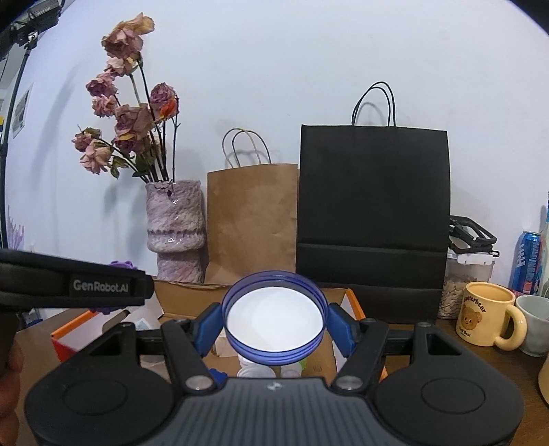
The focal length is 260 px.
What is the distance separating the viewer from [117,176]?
47.1cm

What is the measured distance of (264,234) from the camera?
0.482 meters

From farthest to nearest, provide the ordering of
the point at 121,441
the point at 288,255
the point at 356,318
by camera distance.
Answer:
the point at 288,255
the point at 356,318
the point at 121,441

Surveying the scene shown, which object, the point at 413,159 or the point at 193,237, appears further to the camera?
the point at 193,237

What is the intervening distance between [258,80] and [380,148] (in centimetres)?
33.4

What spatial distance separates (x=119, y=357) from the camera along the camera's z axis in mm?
61

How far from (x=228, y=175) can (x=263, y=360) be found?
446mm

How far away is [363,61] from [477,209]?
40.2 cm

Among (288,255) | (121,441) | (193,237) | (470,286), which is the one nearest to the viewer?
(121,441)

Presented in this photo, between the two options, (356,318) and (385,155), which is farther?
(385,155)

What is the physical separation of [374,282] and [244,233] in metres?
0.260

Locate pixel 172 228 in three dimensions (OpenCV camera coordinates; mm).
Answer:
(-208, -40, 486)

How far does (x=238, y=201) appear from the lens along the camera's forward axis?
0.502 meters

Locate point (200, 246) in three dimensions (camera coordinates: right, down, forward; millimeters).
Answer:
(-163, -4, 540)

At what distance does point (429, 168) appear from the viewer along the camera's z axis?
337mm

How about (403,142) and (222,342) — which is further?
(403,142)

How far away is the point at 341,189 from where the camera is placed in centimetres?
39.2

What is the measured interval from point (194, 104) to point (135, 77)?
29.0 centimetres

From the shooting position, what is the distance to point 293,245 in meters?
0.470

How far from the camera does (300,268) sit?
1.403 ft

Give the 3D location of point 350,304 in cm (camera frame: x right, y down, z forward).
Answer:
(10.0, 7.5, 32.2)

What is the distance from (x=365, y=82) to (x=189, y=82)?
17.28 inches

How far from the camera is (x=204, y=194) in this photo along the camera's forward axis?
0.577m
